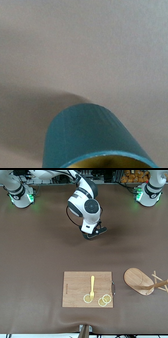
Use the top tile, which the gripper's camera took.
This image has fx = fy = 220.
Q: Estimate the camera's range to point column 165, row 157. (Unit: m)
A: Depth: 0.261 meters.
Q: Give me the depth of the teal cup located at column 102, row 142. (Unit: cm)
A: The depth is 12.2 centimeters.
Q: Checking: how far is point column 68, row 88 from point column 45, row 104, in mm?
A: About 32 millimeters apart.
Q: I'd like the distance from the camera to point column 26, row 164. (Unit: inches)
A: It's about 10.3 inches away.
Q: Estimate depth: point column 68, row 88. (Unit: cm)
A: Roughly 24.0 centimeters from the viewpoint.
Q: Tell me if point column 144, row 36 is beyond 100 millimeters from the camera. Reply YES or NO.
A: YES.
